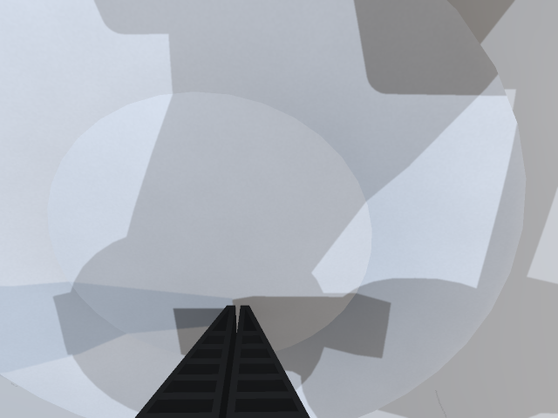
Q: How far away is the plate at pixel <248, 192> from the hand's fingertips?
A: 4.7 centimetres.
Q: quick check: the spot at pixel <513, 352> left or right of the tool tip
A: Right.
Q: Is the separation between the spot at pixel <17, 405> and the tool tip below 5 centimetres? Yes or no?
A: No.
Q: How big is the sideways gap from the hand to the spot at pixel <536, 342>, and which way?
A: 11.4 centimetres right.
